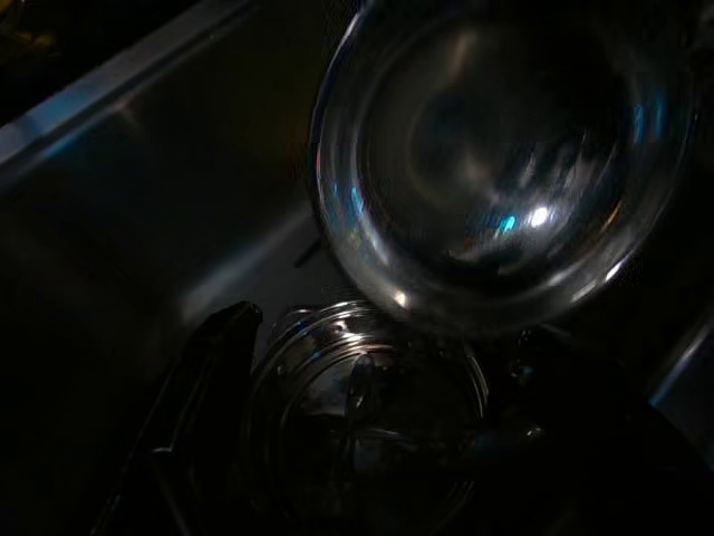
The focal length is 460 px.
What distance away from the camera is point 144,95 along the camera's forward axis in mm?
306

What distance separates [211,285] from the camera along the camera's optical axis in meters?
0.396

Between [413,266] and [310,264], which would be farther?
[310,264]

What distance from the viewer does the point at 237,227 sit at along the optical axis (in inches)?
15.62

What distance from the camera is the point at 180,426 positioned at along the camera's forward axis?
0.067 m

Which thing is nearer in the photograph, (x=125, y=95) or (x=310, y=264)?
(x=125, y=95)

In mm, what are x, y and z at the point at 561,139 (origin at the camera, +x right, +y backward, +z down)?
(59, -132, -37)

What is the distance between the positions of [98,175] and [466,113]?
0.886ft

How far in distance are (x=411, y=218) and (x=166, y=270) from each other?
0.935 feet

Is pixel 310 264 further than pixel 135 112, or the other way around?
pixel 310 264

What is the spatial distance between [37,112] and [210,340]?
11.16 inches

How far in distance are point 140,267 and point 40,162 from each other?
9.9 centimetres

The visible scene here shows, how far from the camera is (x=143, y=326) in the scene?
35.5cm

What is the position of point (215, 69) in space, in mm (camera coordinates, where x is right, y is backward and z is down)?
(-107, -331, -143)

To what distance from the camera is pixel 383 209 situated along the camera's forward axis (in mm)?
140

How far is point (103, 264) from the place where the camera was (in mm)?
326

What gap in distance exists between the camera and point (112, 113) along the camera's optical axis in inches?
11.75
